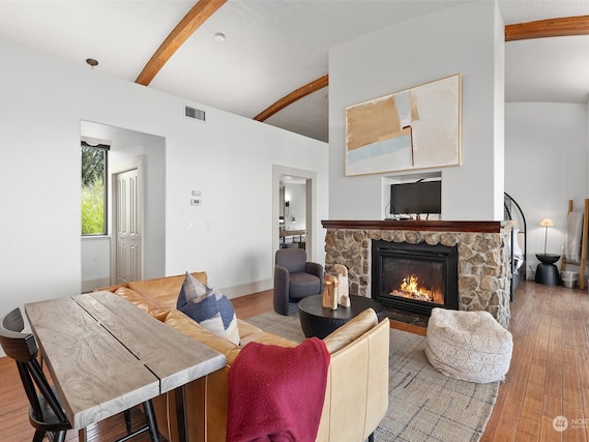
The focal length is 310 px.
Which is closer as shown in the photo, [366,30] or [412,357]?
[412,357]

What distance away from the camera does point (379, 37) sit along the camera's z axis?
4040mm

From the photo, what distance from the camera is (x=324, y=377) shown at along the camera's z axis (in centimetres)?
119

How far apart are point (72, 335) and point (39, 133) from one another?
2.88 metres

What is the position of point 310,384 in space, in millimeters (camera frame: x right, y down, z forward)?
(59, 613, 1146)

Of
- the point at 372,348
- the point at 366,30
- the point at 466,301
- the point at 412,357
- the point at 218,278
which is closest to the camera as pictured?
the point at 372,348

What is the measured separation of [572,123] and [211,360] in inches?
303

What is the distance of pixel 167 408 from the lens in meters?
1.56

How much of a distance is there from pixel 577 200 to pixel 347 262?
498 centimetres

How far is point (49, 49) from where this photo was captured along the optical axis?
3737 mm

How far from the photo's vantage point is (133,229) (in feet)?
16.4

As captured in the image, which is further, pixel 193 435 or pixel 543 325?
pixel 543 325

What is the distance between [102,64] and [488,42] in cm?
474

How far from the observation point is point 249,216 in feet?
17.3

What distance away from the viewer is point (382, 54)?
4001 millimetres

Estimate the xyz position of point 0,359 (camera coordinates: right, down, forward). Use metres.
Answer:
(-2.80, 1.32, 2.95)

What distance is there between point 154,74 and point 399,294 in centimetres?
455

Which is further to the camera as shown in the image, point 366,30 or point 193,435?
point 366,30

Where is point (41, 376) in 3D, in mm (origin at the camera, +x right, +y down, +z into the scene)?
(-1103, 678, 1351)

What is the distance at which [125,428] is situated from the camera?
76.9 inches

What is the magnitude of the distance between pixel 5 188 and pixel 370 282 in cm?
416

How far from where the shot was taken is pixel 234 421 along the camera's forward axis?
3.49 ft

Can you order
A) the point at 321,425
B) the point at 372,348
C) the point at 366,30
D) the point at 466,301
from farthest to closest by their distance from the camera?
1. the point at 366,30
2. the point at 466,301
3. the point at 372,348
4. the point at 321,425
